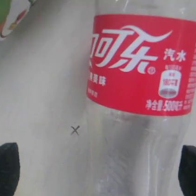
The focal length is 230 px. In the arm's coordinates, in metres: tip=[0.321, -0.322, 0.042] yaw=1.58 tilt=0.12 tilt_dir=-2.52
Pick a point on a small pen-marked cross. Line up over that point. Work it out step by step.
Small pen-marked cross: at (75, 130)
Spot straight below the gripper: (106, 122)
Gap right in the image: about -0.025 m
Gap up in the image: about -0.008 m
Image right, in the arm's axes = (cos(yaw), sin(yaw)) = (cos(1.58), sin(1.58)) = (-0.009, 1.000)
Image up, in the arm's axes = (-sin(yaw), cos(yaw)) = (-1.000, -0.009)
Move = gap right * image right + gap up * image up = -0.025 * (-0.009, 1.000) + (-0.008) * (-1.000, -0.009) = (0.008, -0.025) m
Goal = tip + move = (0.321, -0.322) + (0.008, -0.025) = (0.329, -0.347) m
Distance to move = sqrt(0.008^2 + (-0.025)^2) = 0.026 m
Already lined up (within 0.02 m)? 0.026 >= 0.02, so no
